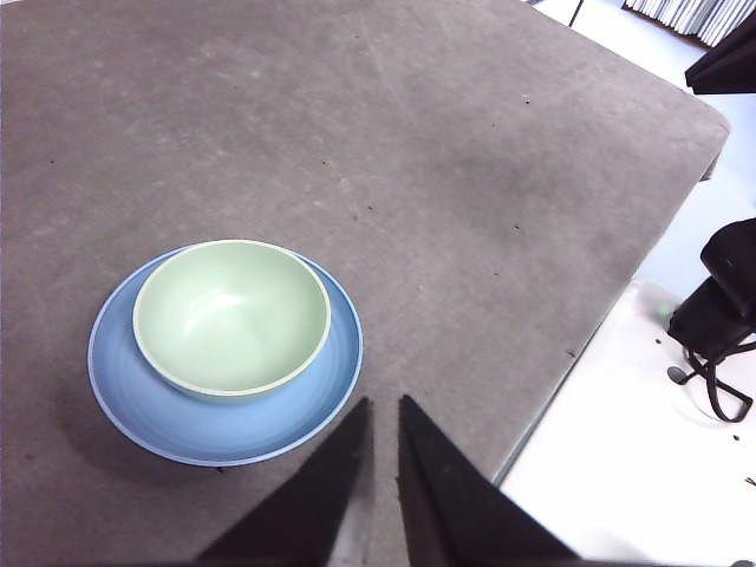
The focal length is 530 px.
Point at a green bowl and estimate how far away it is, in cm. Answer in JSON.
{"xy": [232, 315], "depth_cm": 45.2}
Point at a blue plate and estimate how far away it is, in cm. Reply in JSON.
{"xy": [187, 430], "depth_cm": 38.1}
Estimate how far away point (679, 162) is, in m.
0.749
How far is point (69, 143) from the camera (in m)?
0.545
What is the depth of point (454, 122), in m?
0.701
